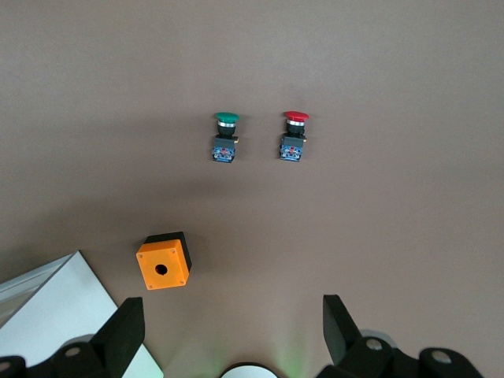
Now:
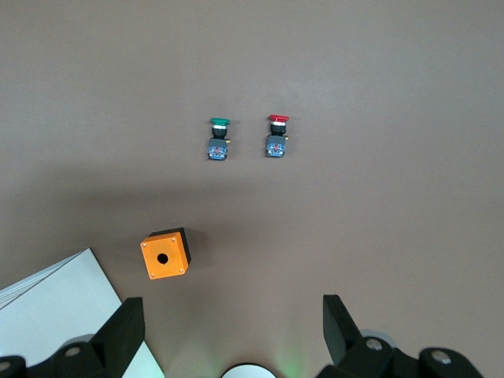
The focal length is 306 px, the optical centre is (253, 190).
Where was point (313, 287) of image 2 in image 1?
[318, 290]
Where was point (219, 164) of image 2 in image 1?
[225, 166]
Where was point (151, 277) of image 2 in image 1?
[149, 288]
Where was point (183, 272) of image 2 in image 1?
[183, 283]
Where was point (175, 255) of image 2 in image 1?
[175, 266]
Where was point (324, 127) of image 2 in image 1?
[348, 128]
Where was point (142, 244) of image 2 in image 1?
[138, 254]
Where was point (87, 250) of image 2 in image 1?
[76, 253]
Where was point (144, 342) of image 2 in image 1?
[143, 344]
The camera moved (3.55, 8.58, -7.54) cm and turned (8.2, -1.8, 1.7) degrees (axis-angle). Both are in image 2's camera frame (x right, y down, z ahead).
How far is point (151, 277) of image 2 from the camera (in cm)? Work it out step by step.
Same point in image 1: (149, 288)
Lens distortion: small
Without the rotation = (149, 288) rotated by (-8.2, 1.8, -1.7) degrees = (158, 341)
Shift in y = 341 - 277 = 64 px
Pixels from centre = 341 - 190 = 151 px
Depth = (focal length * move down - pixels from centre * move ahead) / shift = (306 * 8.58 - 151 * (-7.54)) / 64 = (2625.48 - (-1138.54)) / 64 = 3764.02 / 64 = 58.8 cm
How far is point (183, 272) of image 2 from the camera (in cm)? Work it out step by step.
Same point in image 1: (183, 283)
Lens distortion: small
Without the rotation = (183, 283) rotated by (-8.2, 1.8, -1.7) degrees = (193, 335)
Shift in y = 335 - 272 = 63 px
Pixels from centre = 335 - 190 = 145 px
Depth = (focal length * move down - pixels from centre * move ahead) / shift = (306 * 8.58 - 145 * (-7.54)) / 63 = (2625.48 - (-1093.3)) / 63 = 3718.78 / 63 = 59.0 cm
